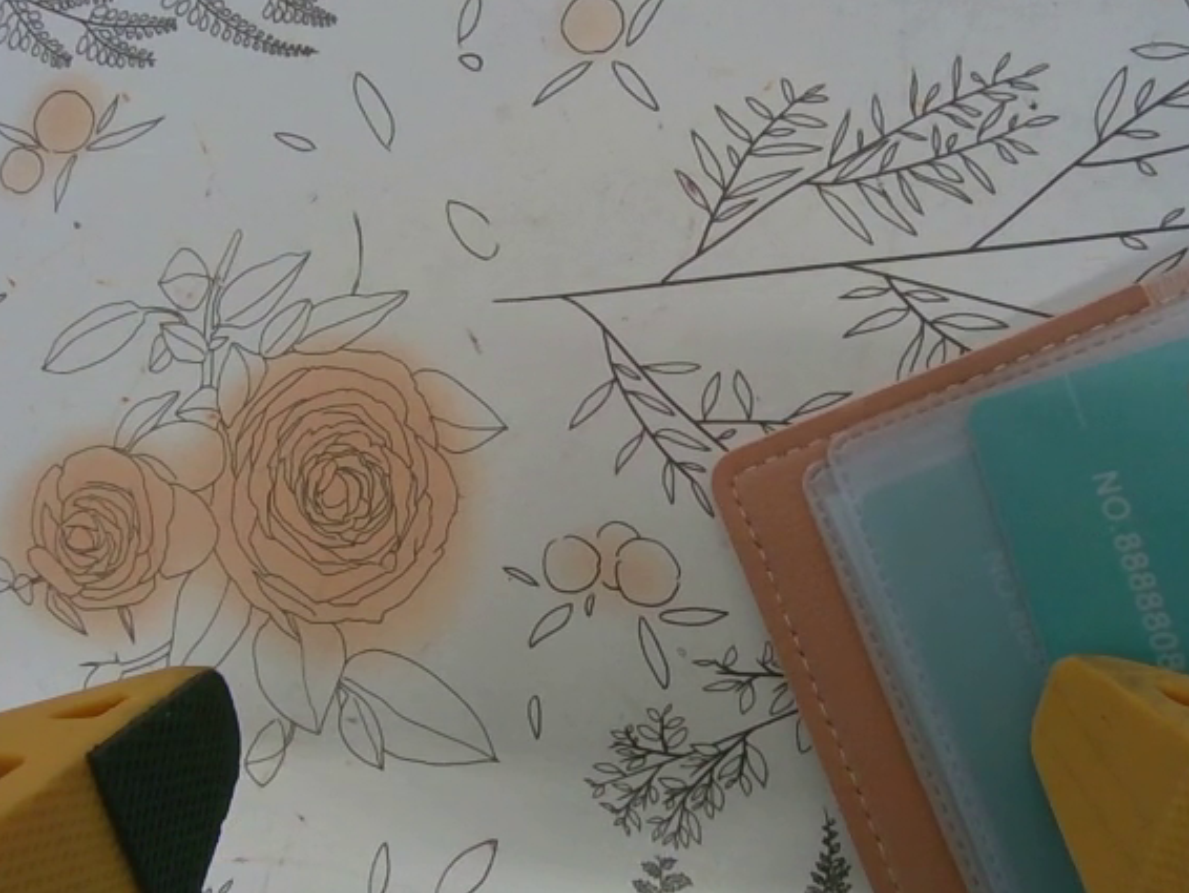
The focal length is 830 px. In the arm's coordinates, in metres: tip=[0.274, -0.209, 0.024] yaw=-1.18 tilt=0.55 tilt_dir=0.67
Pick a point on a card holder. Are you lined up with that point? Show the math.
Card holder: pixel (929, 847)
Going straight down, the gripper lands at: (659, 666)
Offset right in the picture ~ 0.034 m
Offset up in the picture ~ -0.023 m
Picture right, in the arm's axes = (cos(yaw), sin(yaw)) = (cos(-1.18), sin(-1.18)) = (0.381, -0.925)
Picture up, in the arm's axes = (-sin(yaw), cos(yaw)) = (0.925, 0.381)
Move = offset right * picture right + offset up * picture up = 0.034 * (0.381, -0.925) + (-0.023) * (0.925, 0.381) = (-0.008, -0.040) m
Target = tip + move = (0.274, -0.209) + (-0.008, -0.040) = (0.266, -0.249) m
Distance to move = sqrt((-0.008)**2 + (-0.040)**2) = 0.041 m
Lined up (within 0.02 m)? 0.041 >= 0.02, so no
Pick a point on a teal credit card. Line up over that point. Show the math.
Teal credit card: pixel (1139, 471)
Going straight down, the gripper lands at: (659, 666)
Offset right in the picture ~ 0.057 m
Offset up in the picture ~ 0.025 m
Picture right, in the arm's axes = (cos(yaw), sin(yaw)) = (cos(-1.18), sin(-1.18)) = (0.381, -0.925)
Picture up, in the arm's axes = (-sin(yaw), cos(yaw)) = (0.925, 0.381)
Move = offset right * picture right + offset up * picture up = 0.057 * (0.381, -0.925) + 0.025 * (0.925, 0.381) = (0.045, -0.043) m
Target = tip + move = (0.274, -0.209) + (0.045, -0.043) = (0.319, -0.252) m
Distance to move = sqrt(0.045**2 + (-0.043)**2) = 0.062 m
Lined up before moving (within 0.02 m)? 0.062 >= 0.02, so no
